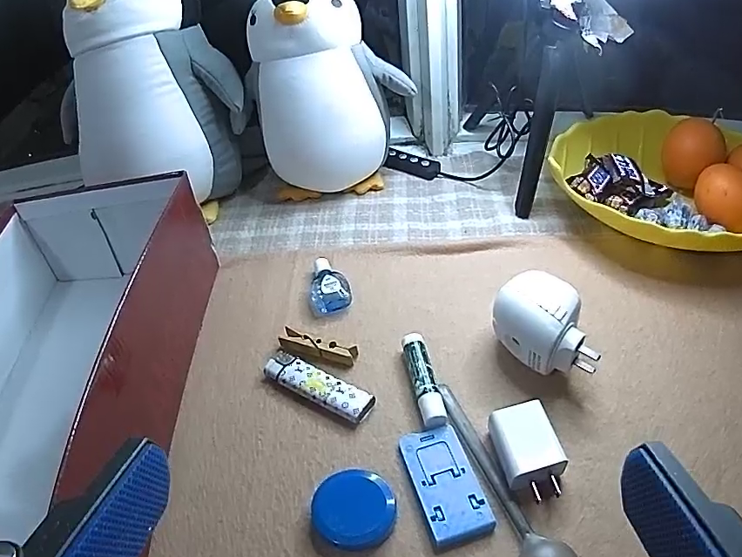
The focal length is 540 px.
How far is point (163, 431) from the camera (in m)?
0.332
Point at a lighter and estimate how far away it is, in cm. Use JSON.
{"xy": [319, 390], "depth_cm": 35.6}
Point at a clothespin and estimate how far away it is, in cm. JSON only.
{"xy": [319, 348], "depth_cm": 38.2}
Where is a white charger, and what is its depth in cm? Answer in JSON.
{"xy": [528, 451], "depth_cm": 30.0}
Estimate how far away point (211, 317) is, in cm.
42.3
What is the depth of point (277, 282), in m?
0.448
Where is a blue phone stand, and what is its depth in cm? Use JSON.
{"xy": [448, 490], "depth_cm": 30.3}
